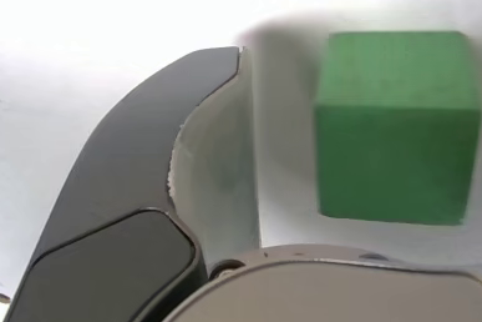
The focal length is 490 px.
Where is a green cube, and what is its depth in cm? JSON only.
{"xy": [396, 101], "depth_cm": 11.2}
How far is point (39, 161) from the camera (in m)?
0.217
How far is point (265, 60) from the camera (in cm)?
16.2
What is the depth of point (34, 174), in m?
0.222
